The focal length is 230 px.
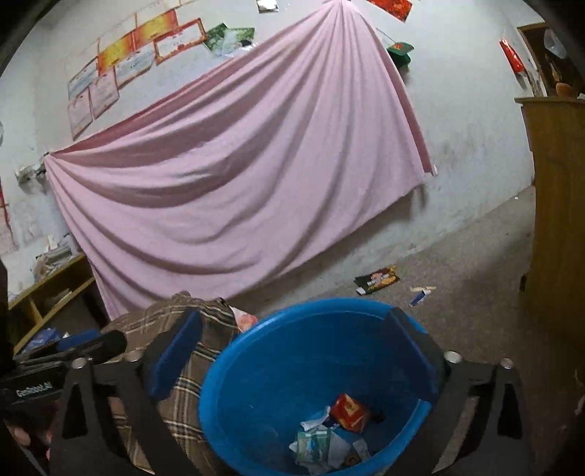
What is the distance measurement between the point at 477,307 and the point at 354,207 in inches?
26.39

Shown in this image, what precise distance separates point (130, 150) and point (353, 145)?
985 mm

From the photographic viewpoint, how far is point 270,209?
0.919 m

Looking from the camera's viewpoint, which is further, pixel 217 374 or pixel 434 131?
pixel 434 131

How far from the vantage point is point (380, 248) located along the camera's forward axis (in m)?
1.092

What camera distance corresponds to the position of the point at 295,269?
1074 millimetres

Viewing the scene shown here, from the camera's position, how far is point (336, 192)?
906mm

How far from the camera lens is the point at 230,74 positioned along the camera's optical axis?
2.415 feet

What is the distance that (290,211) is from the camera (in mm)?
918

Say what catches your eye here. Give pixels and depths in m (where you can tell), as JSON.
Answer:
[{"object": "pink sheet", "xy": [238, 165], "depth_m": 0.857}, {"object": "red packet", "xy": [349, 410], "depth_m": 0.329}, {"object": "blue plastic bin", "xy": [278, 348], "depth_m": 0.318}, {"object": "wooden cabinet", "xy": [559, 220]}, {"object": "brown plaid cloth", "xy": [190, 363]}, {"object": "dark snack wrapper", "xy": [377, 280], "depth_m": 1.048}]

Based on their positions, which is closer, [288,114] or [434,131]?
[288,114]

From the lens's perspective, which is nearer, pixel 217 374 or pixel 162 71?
pixel 217 374

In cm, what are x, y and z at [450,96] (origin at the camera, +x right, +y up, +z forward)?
(96.5, 88.5, 85.8)

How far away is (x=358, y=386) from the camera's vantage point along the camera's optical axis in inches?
13.54

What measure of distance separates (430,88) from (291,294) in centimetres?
139.0

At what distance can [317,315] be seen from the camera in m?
0.323

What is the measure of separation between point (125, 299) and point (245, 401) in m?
0.995

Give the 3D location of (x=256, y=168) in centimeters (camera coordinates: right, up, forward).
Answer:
(-13.7, 30.6, 87.5)
